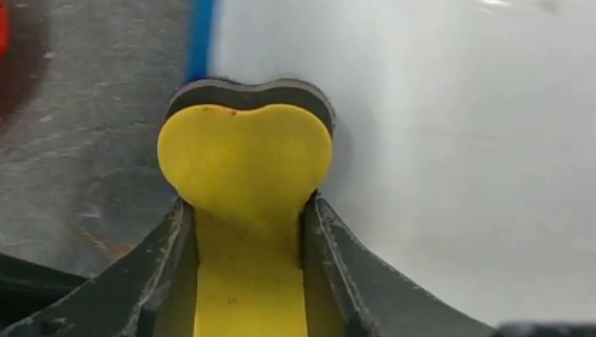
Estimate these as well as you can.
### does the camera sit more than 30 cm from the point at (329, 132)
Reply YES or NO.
NO

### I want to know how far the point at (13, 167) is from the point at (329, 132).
16.6 cm

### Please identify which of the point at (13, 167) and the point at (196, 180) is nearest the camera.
the point at (196, 180)

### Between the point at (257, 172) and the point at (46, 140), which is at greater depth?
The point at (46, 140) sits farther back.

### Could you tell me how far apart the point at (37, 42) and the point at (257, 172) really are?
Around 16.5 cm, point to point.

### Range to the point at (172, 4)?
Roughly 25.6 cm.

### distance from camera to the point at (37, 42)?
25.0 cm or so.

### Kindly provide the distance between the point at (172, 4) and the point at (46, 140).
About 7.7 cm.

